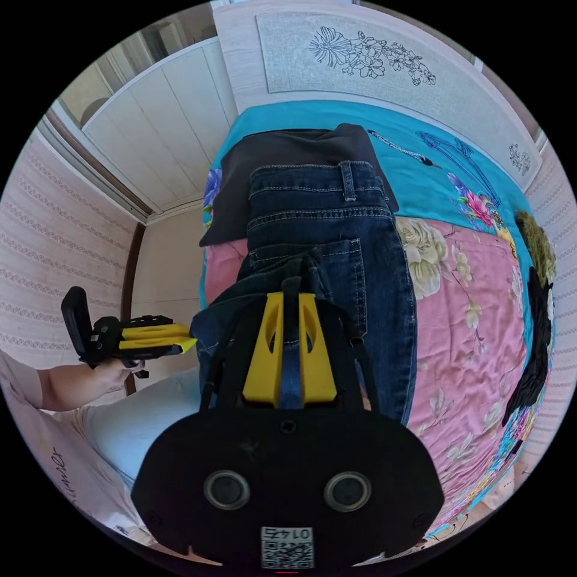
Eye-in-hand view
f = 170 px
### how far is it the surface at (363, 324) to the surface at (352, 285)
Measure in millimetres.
49 mm

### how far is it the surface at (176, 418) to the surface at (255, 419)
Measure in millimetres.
336 mm

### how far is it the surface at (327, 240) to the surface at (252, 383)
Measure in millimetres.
178 mm

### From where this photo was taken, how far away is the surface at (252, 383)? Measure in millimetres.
63 mm

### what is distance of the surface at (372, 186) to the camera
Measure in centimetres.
18.9 cm

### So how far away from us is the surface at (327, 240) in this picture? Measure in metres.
0.195 m

